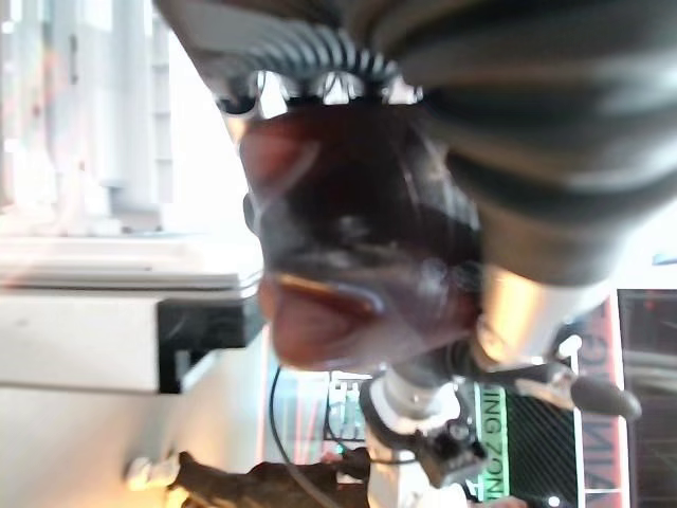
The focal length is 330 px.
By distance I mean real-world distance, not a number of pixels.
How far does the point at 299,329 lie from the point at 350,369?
20 millimetres

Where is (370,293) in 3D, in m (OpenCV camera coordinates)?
(0.007, 0.005, 0.089)

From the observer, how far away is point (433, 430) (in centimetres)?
27.0

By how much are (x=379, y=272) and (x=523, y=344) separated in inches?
1.79

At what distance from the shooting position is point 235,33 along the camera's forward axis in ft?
0.226

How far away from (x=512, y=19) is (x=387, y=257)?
0.055 meters

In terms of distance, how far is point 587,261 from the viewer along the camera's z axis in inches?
2.44

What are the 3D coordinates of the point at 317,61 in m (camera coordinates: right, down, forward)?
(-0.007, -0.051, 0.080)

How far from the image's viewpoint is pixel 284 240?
0.089m

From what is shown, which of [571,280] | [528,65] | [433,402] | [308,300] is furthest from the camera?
[433,402]

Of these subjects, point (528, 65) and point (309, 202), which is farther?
point (309, 202)

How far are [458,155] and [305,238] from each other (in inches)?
1.74

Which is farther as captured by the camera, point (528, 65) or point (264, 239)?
point (264, 239)

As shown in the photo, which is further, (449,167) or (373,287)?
(373,287)

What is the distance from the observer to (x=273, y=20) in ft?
0.211

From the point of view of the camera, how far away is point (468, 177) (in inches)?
2.49

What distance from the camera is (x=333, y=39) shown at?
0.234 ft

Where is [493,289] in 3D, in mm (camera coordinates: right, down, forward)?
(37, 4, 84)

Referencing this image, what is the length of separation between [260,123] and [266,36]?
2.3 cm

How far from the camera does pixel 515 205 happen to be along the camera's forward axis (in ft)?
0.193

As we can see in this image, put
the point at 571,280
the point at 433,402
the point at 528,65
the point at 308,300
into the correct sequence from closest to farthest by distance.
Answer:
the point at 528,65 → the point at 571,280 → the point at 308,300 → the point at 433,402

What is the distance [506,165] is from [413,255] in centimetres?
3.6

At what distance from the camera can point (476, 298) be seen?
0.094 meters
